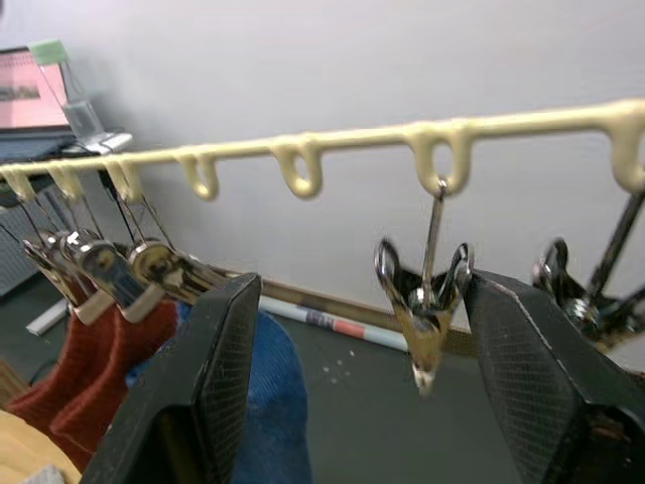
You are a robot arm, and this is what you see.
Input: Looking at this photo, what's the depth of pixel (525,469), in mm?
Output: 70 mm
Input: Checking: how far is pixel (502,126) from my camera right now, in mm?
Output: 83 mm
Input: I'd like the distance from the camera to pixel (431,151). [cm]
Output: 9.1 cm
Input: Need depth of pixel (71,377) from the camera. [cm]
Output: 19.8 cm
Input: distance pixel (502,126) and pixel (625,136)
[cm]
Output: 2.2 cm
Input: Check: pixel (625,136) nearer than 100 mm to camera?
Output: Yes
